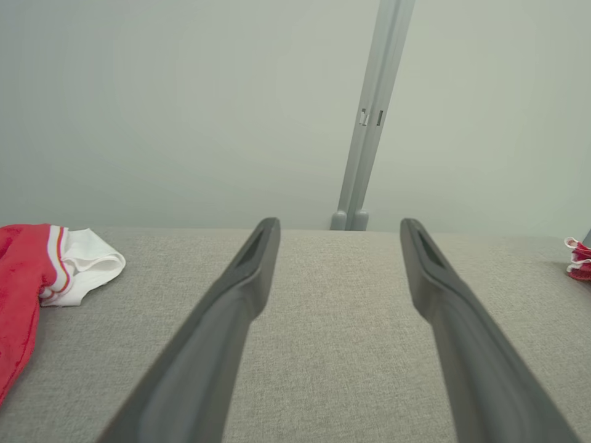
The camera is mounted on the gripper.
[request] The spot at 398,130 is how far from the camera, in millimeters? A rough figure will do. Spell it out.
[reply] six hundred ninety-five millimetres
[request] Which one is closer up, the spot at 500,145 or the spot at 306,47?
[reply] the spot at 306,47
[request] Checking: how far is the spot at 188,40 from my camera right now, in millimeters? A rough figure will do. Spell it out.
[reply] five hundred forty-four millimetres
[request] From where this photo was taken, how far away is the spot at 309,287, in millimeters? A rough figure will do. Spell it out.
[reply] three hundred twenty-three millimetres
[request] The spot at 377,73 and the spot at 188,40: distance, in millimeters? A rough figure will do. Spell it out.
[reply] three hundred seventy-two millimetres
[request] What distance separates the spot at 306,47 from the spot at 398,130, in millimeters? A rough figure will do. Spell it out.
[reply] two hundred eighty-four millimetres
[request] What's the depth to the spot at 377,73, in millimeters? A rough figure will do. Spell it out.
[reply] six hundred sixteen millimetres
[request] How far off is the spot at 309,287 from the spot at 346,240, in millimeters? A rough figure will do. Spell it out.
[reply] one hundred thirty-four millimetres
